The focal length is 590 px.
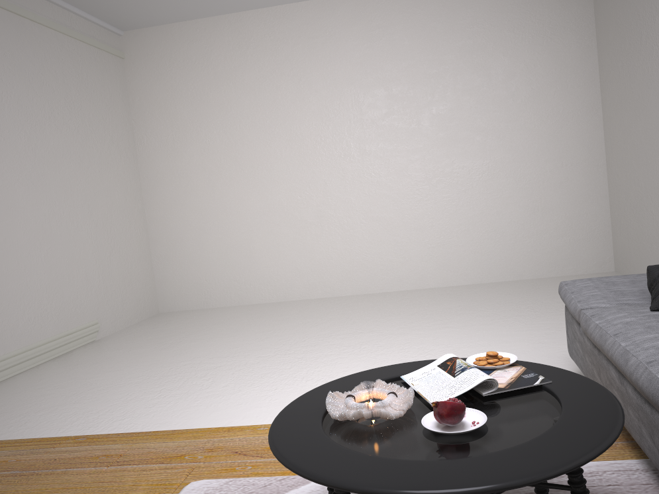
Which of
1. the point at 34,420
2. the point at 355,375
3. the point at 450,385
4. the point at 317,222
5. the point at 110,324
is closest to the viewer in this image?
the point at 450,385

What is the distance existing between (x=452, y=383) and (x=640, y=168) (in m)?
4.07

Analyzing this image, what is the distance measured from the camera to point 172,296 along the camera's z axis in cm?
690

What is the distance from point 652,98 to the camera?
4.48 metres

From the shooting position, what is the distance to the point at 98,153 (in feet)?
19.8

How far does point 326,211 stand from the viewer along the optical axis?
647 cm

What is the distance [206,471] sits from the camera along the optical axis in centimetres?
244

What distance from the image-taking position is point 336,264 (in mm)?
6513

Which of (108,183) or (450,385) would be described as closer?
(450,385)

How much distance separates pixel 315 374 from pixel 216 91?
4.03 metres

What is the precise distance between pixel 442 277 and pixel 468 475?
5190mm

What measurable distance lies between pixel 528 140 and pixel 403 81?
1.45 m

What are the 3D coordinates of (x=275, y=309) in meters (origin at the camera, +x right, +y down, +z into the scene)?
(-0.57, 0.66, 6.19)

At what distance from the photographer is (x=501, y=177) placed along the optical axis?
6.10 metres

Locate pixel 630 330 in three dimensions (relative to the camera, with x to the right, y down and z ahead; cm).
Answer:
(111, 31, 212)

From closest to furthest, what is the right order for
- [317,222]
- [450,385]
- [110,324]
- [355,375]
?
[450,385] < [355,375] < [110,324] < [317,222]

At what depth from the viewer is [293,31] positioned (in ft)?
20.8

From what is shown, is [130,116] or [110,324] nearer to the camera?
[110,324]

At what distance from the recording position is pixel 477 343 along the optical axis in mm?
3889

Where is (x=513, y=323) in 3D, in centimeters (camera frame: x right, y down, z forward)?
(137, 57, 431)

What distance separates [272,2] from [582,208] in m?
3.90

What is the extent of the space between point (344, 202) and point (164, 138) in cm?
219
